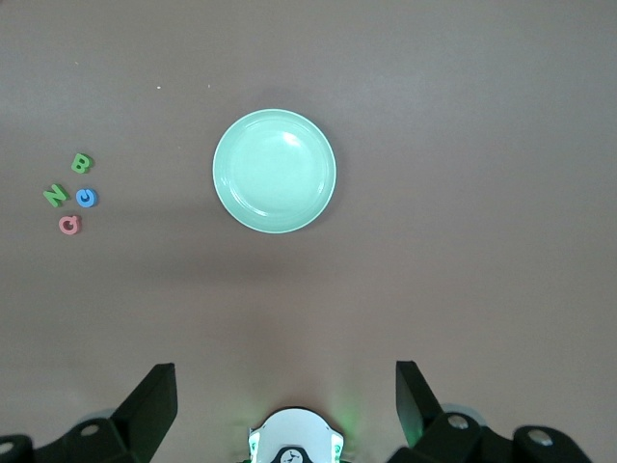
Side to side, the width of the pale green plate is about 19.5 cm.
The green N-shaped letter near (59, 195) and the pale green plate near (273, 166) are 37.4 cm apart.
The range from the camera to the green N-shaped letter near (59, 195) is 63.6 cm.
